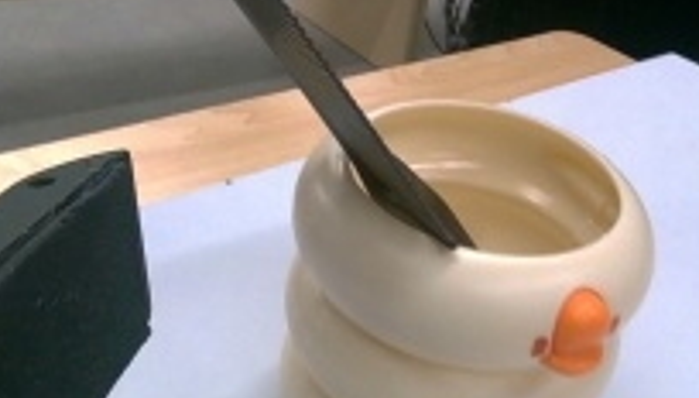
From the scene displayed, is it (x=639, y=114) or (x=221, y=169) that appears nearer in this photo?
(x=221, y=169)

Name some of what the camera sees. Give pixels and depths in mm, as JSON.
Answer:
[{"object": "dark comb", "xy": [279, 29], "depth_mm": 153}, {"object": "small orange beak", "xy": [577, 331], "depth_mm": 174}, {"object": "cream holder", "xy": [467, 310], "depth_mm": 175}]

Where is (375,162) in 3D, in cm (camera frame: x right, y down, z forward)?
(0.7, -0.9, 17.8)

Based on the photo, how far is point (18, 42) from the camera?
2.016 meters

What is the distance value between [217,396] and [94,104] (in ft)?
5.388

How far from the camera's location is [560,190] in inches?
9.14

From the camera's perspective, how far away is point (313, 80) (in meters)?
0.163

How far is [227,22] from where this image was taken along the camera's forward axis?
7.335 feet

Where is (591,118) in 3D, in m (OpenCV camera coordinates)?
(0.155, -0.052, 0.463)

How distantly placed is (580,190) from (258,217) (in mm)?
167

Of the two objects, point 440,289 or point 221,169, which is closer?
point 440,289

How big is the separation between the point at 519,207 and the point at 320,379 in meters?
0.084

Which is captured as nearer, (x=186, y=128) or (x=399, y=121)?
(x=399, y=121)

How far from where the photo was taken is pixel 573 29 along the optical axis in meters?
1.456

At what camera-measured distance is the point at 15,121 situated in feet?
5.560

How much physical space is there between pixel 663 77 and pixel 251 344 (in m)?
0.388

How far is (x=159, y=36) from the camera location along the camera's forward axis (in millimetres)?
2121

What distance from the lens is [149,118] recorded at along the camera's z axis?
5.772 ft
